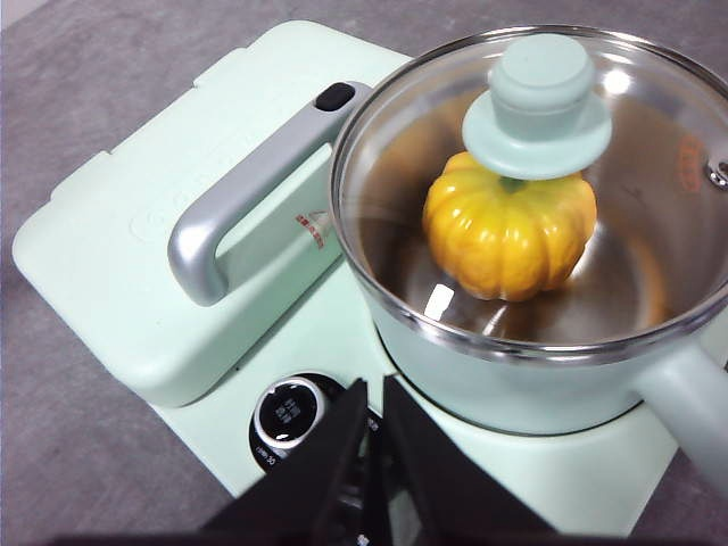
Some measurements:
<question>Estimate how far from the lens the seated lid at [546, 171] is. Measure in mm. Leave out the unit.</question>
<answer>166</answer>
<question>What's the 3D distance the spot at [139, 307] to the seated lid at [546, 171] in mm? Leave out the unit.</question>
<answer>201</answer>
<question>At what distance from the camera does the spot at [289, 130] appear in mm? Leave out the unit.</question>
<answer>253</answer>
